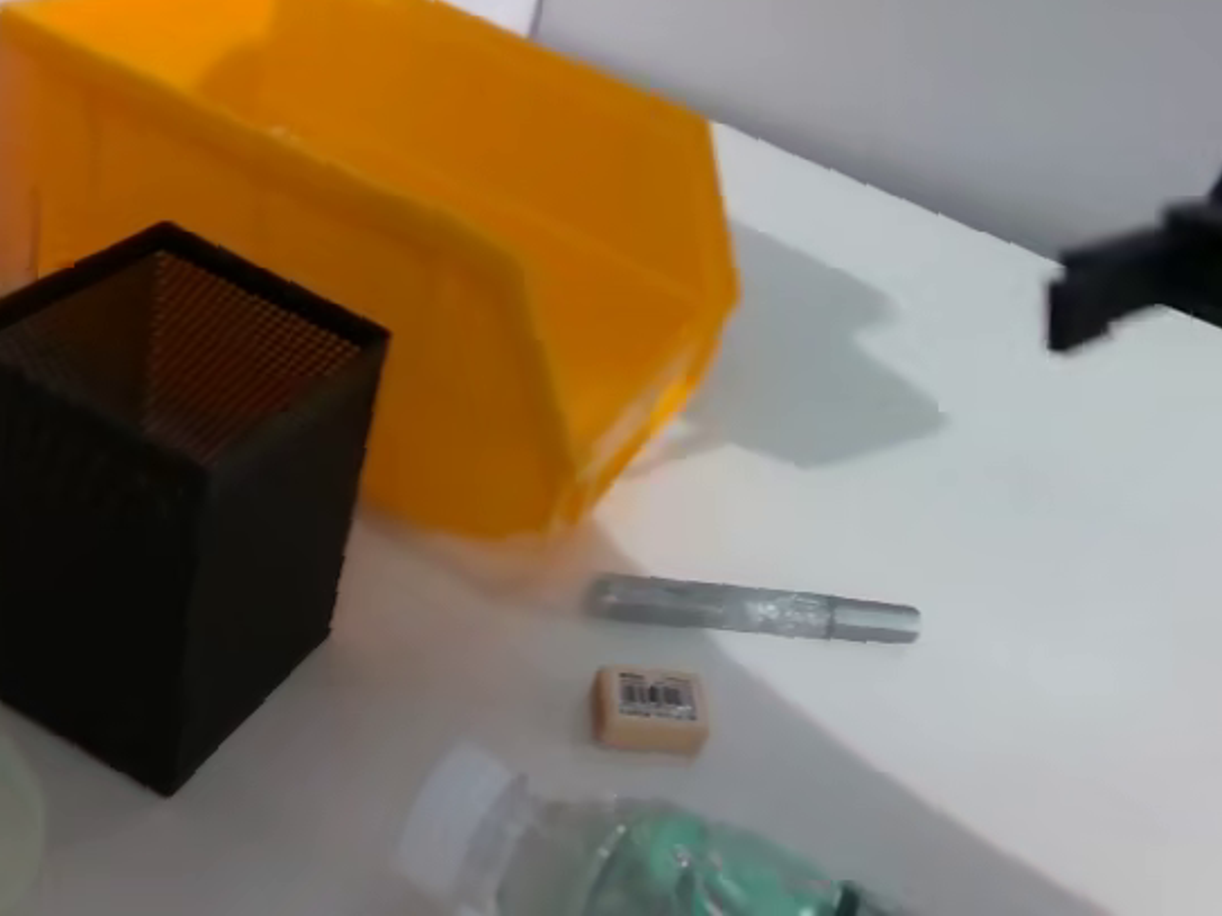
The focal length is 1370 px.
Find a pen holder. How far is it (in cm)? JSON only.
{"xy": [145, 489], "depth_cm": 30.2}
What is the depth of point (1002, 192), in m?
0.798
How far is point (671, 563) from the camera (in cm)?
47.5
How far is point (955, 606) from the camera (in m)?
0.495
